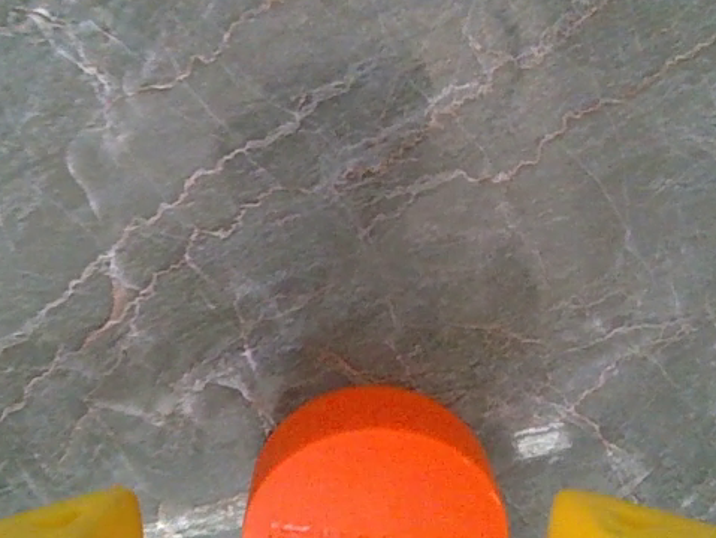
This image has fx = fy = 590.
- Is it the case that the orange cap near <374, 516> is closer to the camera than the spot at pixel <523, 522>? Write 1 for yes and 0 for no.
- 1
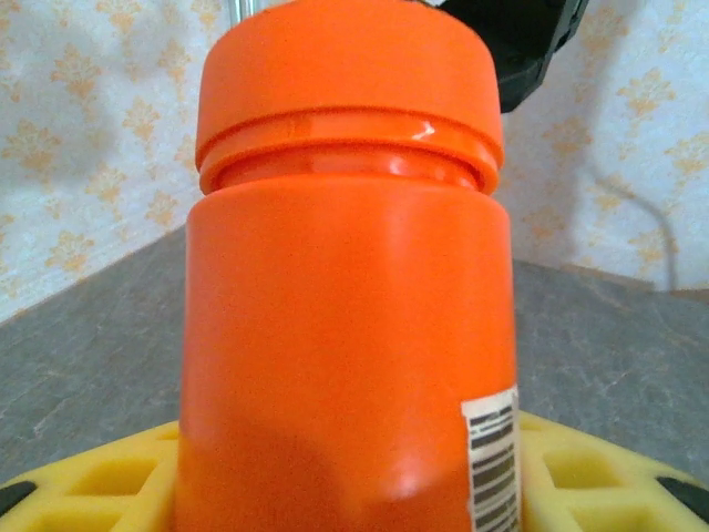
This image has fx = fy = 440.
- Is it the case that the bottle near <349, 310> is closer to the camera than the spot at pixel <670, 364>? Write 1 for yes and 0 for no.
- 1
